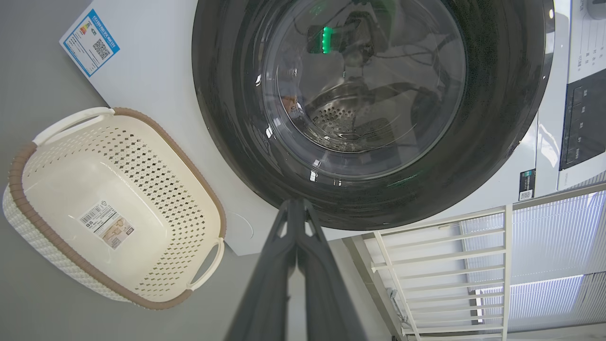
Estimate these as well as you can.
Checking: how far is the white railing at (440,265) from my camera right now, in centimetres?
141.6 centimetres.
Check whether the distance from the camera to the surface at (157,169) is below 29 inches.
Yes.
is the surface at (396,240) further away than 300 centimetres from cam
No.
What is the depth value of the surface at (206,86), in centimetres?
33.0 centimetres.
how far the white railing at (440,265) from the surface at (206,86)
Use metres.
1.663 metres.
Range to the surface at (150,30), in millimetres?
336 millimetres.
